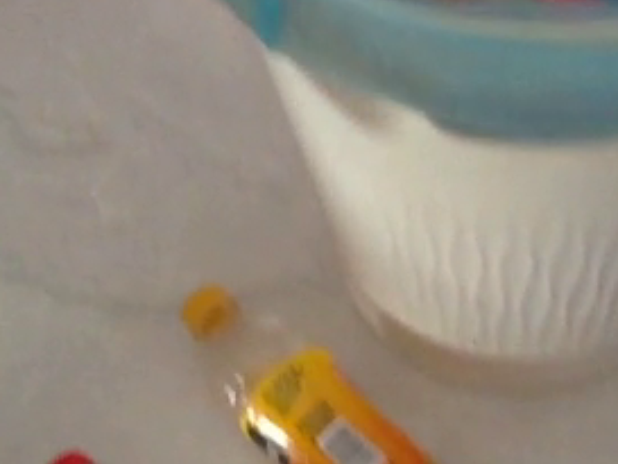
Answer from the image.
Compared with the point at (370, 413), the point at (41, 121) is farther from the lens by 21.8 centimetres.
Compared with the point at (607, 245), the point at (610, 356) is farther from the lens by 12.3 centimetres.
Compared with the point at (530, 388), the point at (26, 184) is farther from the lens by 14.6 centimetres.
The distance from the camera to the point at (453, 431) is 49.3 centimetres.
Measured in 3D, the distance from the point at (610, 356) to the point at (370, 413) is 13.6 centimetres.
